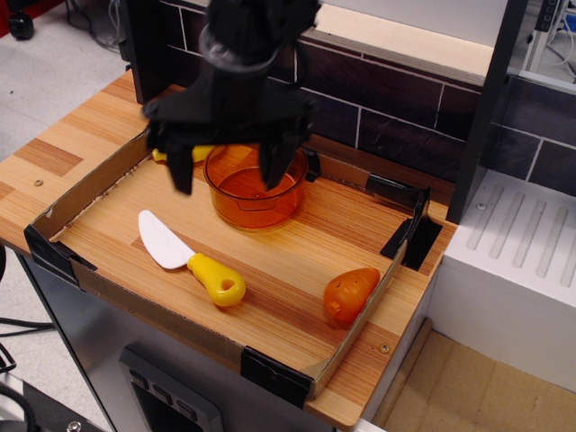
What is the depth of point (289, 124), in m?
0.327
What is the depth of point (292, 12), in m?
0.255
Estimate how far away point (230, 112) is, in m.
0.301
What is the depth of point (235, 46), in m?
0.263
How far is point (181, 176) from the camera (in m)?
0.336
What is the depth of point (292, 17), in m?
0.258
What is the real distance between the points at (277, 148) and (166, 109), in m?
0.069
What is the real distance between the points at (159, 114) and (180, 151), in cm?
2.5
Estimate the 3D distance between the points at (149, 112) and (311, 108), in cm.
9.3
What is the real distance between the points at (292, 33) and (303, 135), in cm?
8.2
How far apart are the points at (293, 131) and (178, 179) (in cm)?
7.7
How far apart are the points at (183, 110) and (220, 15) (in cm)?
6.6
